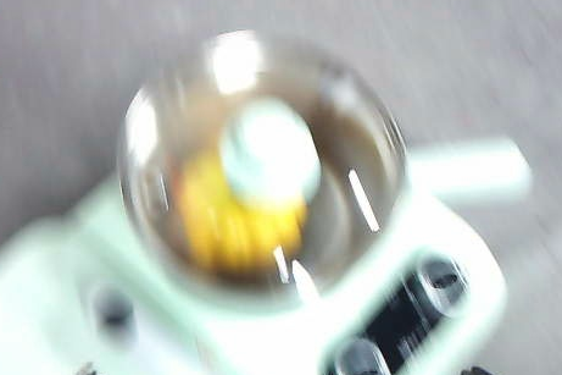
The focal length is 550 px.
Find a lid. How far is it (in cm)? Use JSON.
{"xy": [263, 158], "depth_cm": 26.3}
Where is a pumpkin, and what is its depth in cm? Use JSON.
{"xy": [232, 224], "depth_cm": 30.4}
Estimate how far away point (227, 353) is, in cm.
36.6
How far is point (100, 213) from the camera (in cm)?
38.0
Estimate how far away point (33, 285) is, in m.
0.333
